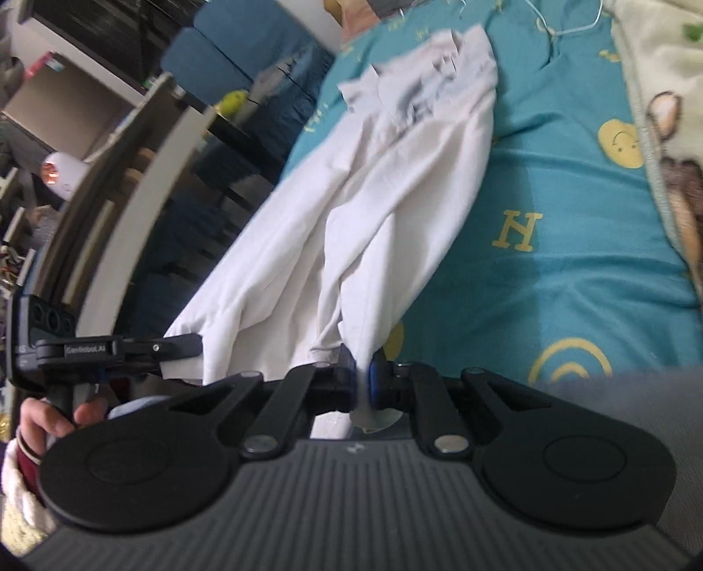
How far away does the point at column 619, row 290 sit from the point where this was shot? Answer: 21.3 centimeters
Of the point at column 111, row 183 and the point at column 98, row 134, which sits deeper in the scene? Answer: the point at column 98, row 134
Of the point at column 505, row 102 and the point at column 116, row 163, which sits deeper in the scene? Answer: the point at column 116, row 163
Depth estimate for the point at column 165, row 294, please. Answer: 115.3 centimeters
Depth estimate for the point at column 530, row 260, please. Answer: 28.0 centimeters
